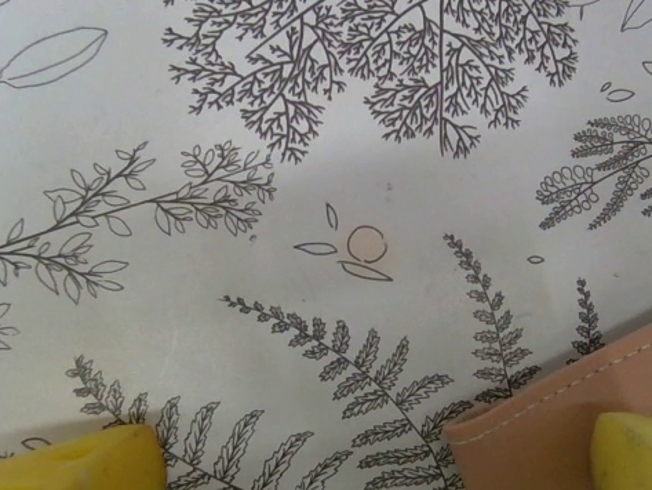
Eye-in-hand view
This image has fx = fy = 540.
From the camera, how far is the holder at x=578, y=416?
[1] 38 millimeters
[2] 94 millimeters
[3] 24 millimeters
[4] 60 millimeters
2
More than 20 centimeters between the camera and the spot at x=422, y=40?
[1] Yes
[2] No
2
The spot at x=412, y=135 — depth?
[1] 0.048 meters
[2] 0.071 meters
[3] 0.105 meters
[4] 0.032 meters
3
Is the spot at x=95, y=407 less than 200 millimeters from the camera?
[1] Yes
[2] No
1
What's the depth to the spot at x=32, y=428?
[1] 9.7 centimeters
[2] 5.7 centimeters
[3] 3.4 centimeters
1
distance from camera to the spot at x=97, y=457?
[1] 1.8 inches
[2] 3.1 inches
2
